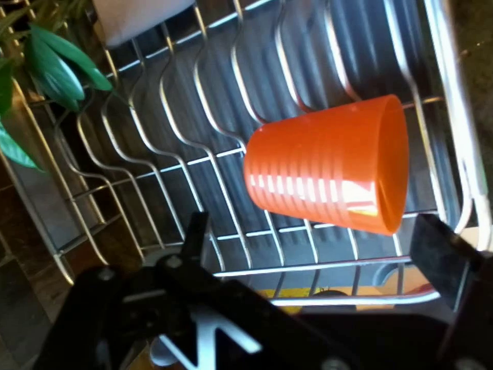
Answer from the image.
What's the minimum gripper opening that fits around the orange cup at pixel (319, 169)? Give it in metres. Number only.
0.064
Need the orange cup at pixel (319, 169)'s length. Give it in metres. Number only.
0.095
